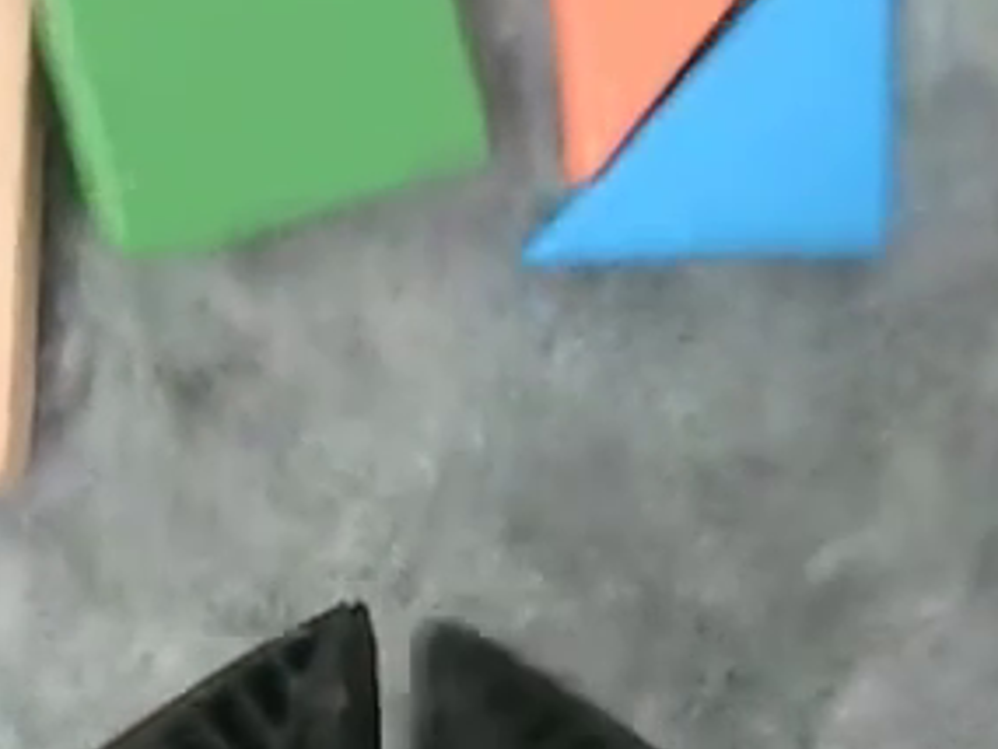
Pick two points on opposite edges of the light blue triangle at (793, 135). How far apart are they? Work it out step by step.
Physical size ≈ 2.4 cm
Endpoints: (703, 53), (889, 223)
Size in pixels = √((889 − 703)² + (223 − 53)²) = 252 px
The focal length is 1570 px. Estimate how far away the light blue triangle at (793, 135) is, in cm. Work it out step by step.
Depth = focal length × physical size ÷ size in pixels = 1570 × 2.4 ÷ 252 = 15.0 cm
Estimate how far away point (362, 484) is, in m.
0.158
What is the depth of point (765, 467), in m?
0.161
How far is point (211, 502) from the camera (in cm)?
15.6
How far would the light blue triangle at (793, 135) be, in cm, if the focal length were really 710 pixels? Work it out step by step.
Depth = focal length × physical size ÷ size in pixels = 710 × 2.4 ÷ 252 = 6.8 cm
